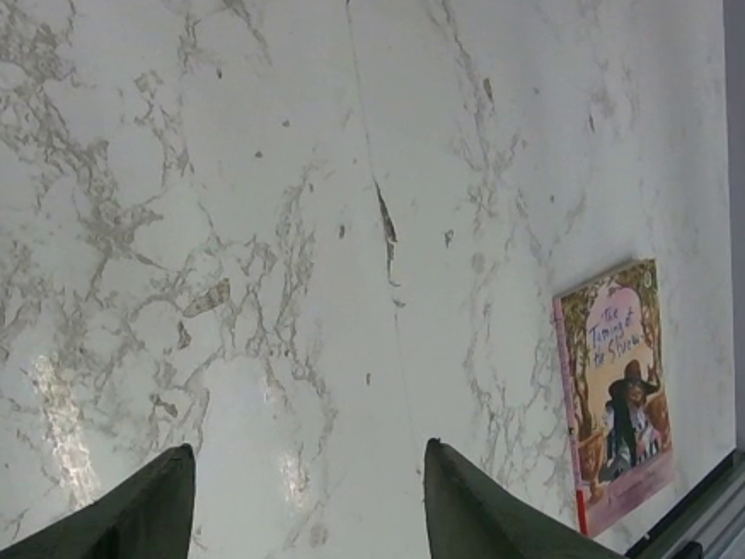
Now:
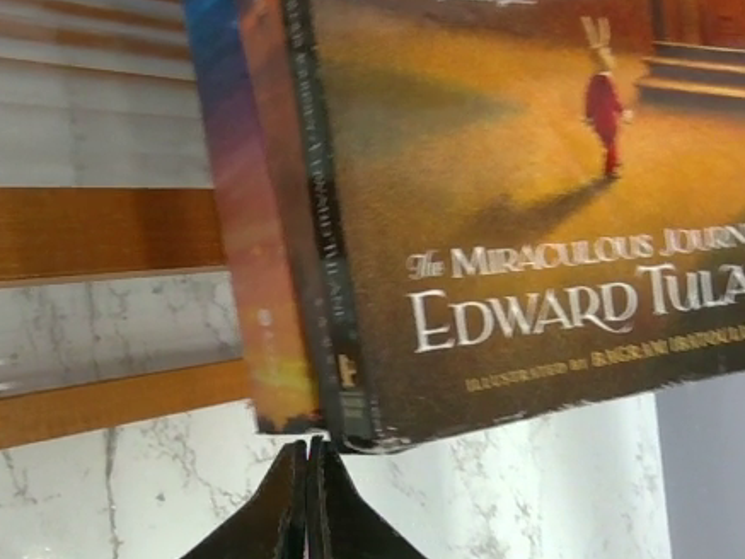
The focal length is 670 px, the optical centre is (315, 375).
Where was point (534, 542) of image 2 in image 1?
[634, 107]
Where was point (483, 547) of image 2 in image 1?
[599, 97]
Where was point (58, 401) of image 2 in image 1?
out of view
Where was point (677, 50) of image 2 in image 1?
out of view
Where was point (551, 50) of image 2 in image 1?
out of view
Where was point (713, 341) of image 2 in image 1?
moved
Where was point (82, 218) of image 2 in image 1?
out of view
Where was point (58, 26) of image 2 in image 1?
out of view
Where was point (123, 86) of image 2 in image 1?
out of view
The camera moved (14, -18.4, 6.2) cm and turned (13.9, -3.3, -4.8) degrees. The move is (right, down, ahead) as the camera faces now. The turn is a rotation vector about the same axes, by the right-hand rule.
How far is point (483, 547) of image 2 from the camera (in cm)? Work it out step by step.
Same point in image 1: (599, 97)
Lens distortion: small
Without the rotation = (599, 97) rotated by (-13.9, 3.3, 4.8) degrees = (641, 293)
Parallax in y = 293 - 547 = -254 px
Pixels from centre = 293 - 375 = -82 px
Depth = (focal length * move down - pixels from centre * move ahead) / parallax = (670 * (-18.4) - (-82) * 6.2) / (-254) = (-12328 - (-508.4)) / (-254) = -11819.6 / (-254) = 46.5 cm
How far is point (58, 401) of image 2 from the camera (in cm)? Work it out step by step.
Same point in image 1: out of view, so can't triangulate
Depth ~ 27.0 cm
